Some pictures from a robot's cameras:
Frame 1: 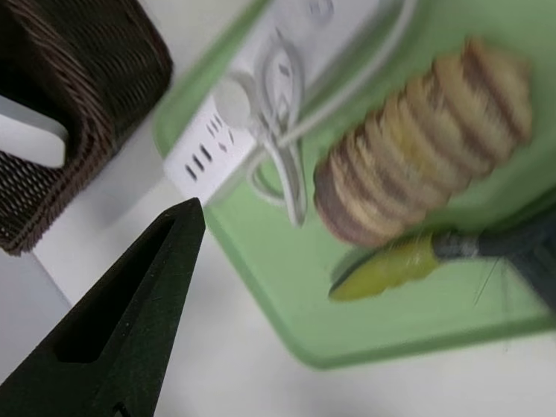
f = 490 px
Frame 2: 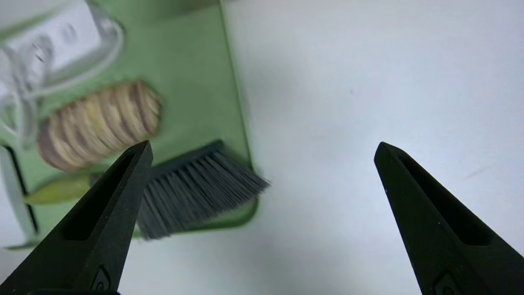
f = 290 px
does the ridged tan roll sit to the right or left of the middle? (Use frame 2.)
Left
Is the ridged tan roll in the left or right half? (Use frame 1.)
Right
